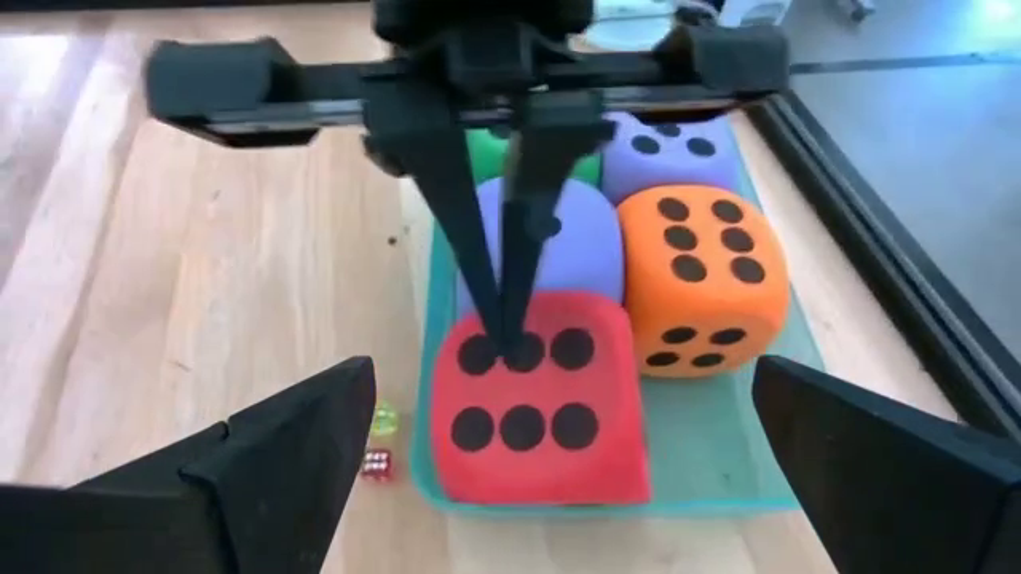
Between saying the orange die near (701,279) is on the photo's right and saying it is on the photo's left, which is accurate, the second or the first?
The first.
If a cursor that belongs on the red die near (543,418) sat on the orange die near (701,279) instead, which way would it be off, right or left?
Right.
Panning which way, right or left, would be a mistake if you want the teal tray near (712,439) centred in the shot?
Left.
